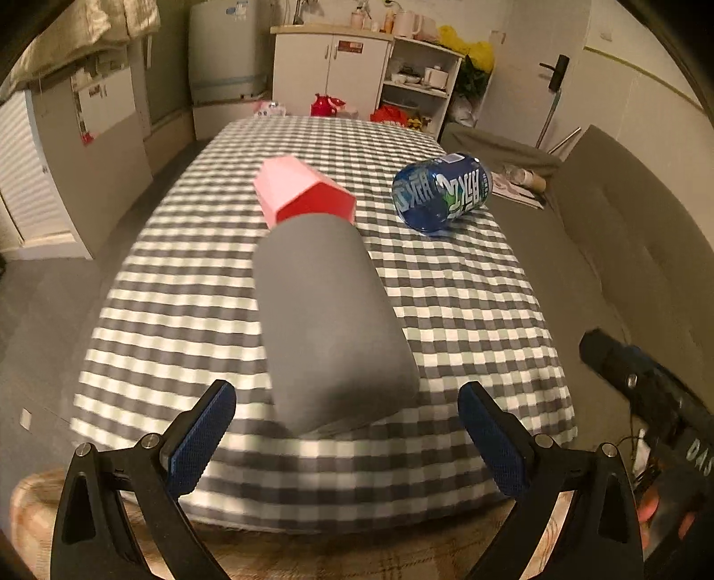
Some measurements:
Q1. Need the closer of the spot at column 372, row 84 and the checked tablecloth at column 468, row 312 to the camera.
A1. checked tablecloth at column 468, row 312

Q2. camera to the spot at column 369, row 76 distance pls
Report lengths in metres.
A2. 1.296

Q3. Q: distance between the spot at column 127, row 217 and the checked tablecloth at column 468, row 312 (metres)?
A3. 1.434

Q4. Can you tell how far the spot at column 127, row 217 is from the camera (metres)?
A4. 0.954

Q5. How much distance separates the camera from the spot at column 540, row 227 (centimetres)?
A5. 73.5

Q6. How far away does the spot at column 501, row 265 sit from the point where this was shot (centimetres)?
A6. 24.7

